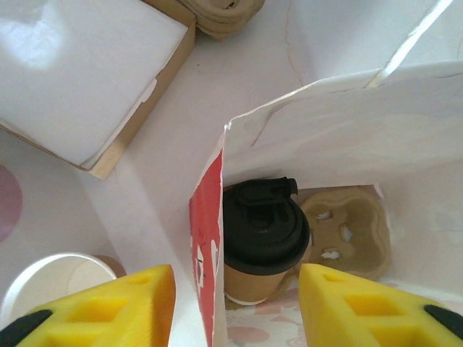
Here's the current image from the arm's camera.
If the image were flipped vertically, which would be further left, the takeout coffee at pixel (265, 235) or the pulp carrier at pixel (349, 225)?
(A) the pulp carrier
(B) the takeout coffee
(B)
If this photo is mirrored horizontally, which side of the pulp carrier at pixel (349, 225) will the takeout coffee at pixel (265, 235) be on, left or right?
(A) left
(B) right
(B)
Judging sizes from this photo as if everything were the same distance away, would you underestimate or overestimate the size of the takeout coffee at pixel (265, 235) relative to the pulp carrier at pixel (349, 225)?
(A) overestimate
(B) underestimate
(A)
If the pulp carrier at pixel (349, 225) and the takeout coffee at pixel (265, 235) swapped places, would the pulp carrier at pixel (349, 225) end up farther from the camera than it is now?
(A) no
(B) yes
(A)
